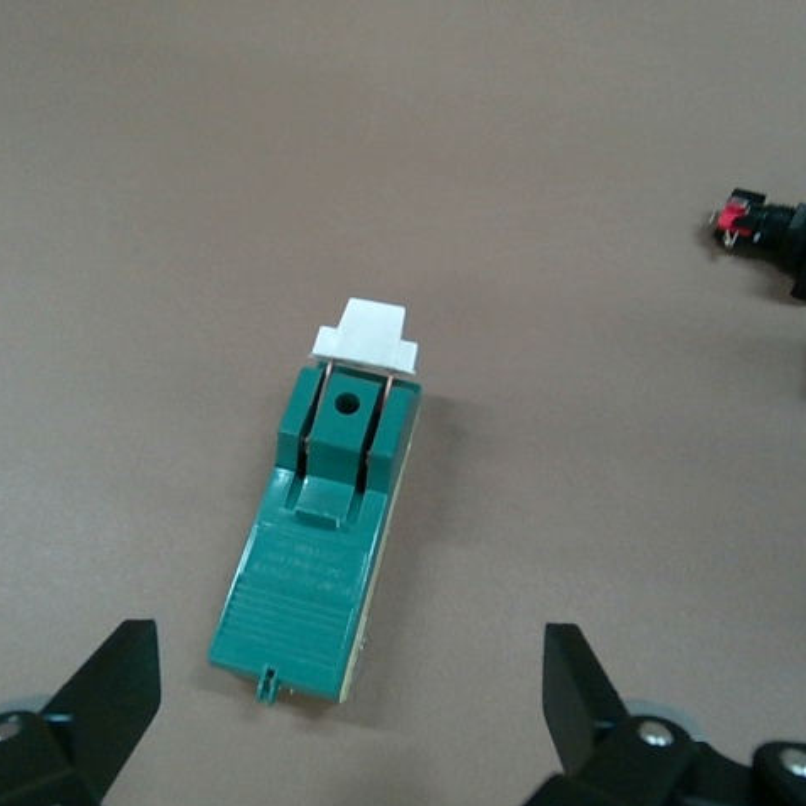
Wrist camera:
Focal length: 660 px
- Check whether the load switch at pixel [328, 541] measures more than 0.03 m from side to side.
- Yes
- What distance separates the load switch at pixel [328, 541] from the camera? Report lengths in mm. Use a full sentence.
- The load switch at pixel [328, 541] sits 222 mm from the camera.
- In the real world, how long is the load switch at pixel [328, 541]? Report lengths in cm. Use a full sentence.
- Tip to tip, the load switch at pixel [328, 541] measures about 14.2 cm.
